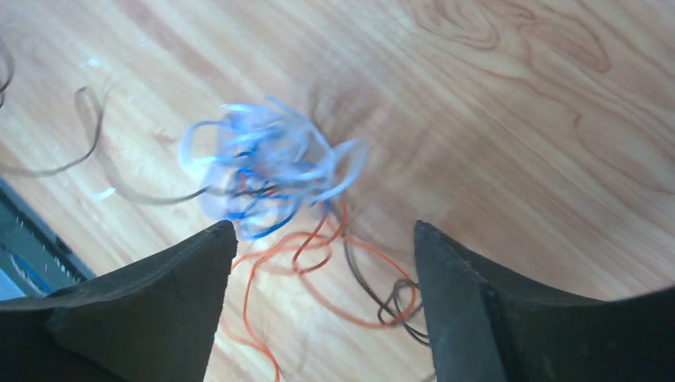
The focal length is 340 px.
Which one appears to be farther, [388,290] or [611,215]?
[388,290]

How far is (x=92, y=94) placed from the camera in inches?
9.66

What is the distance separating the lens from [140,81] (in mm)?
219

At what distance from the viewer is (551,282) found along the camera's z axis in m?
0.150

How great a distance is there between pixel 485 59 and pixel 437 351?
10.9 cm

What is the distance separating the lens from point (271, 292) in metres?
0.234

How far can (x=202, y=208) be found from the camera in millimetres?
235

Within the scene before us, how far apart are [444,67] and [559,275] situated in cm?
10.3

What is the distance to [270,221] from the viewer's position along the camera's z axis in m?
0.210

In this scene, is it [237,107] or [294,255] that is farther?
[294,255]

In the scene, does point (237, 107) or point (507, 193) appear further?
point (237, 107)

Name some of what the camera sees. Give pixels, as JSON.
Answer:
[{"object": "dark strand", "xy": [396, 306]}, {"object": "orange strand", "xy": [328, 304]}]

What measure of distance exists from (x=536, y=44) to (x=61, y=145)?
0.346 meters

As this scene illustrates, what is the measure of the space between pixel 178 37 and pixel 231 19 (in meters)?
0.040

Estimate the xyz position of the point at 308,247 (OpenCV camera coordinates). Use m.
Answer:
(-0.015, 0.035, 0.205)

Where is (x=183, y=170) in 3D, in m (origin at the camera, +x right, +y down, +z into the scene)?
(-0.102, -0.012, 0.230)

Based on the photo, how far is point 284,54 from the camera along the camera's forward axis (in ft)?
0.554

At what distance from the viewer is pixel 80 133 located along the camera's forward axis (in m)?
0.269
